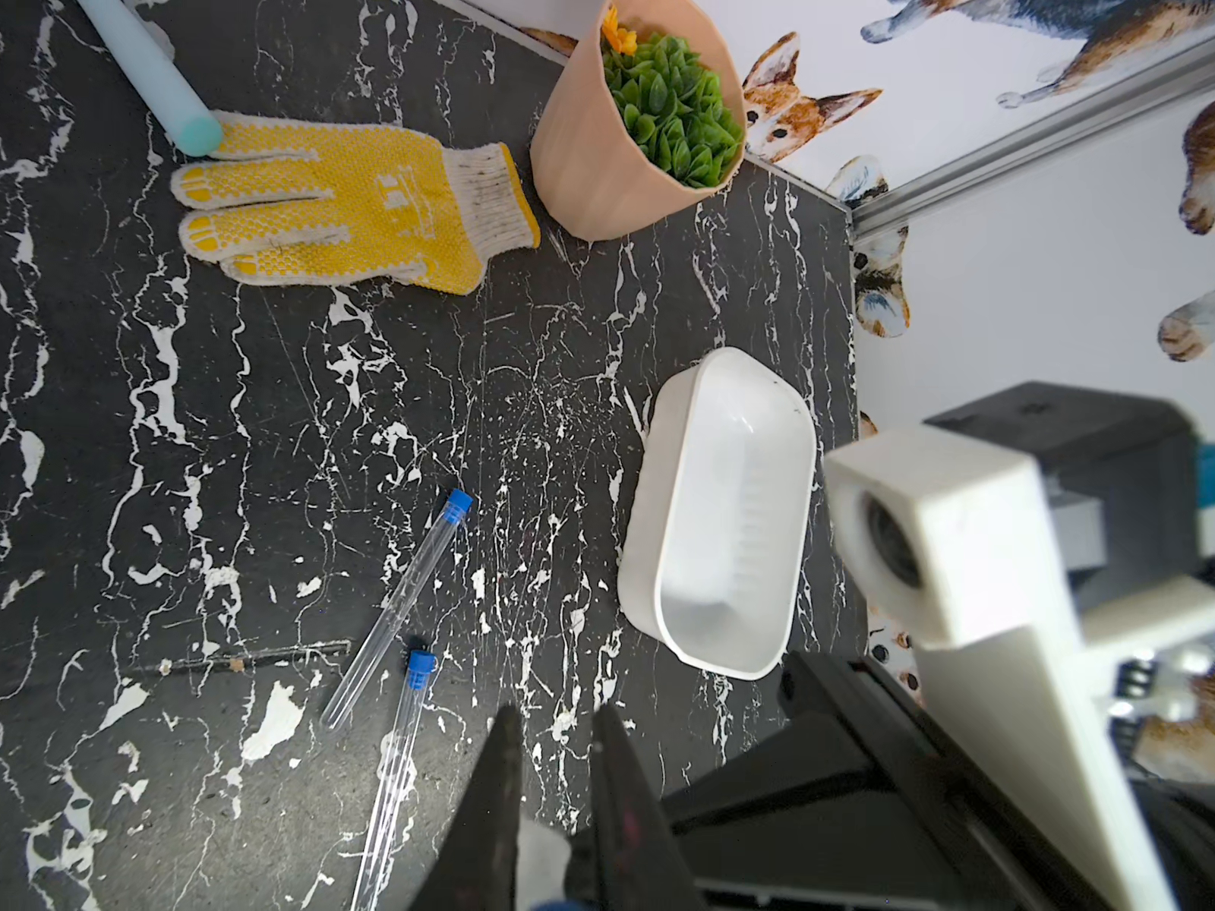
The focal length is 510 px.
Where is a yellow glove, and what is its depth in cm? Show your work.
Pixel: (351, 206)
Edges: (350, 282), (363, 125)
Span in the image = sqrt((363 - 350)^2 + (282 - 125)^2) = 158 px
True span: about 10.5 cm
Depth = focal length * true span / span in the image = 510 * 10.5 / 158 = 33.9 cm
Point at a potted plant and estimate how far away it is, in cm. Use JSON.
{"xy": [626, 133], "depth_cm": 31.2}
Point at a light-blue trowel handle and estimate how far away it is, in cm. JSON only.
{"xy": [150, 70], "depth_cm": 27.2}
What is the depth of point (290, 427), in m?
0.317
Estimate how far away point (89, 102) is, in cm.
27.8
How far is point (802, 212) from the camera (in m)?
0.619
